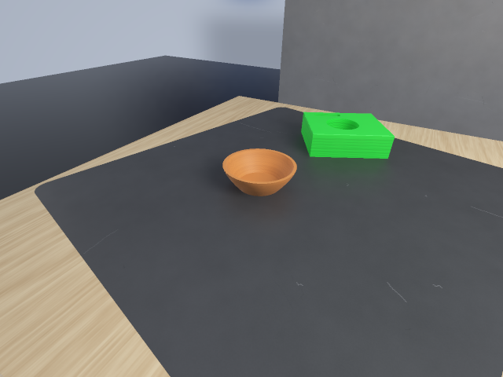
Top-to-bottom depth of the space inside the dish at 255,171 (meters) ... 0.02
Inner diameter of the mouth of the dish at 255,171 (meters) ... 0.07
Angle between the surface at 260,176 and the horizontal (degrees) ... 1
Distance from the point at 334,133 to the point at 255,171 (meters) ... 0.11
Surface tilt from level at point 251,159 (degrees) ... 58
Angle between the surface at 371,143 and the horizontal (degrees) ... 90
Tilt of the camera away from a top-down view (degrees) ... 57
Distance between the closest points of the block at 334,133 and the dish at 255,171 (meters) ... 0.06
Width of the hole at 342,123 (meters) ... 0.04
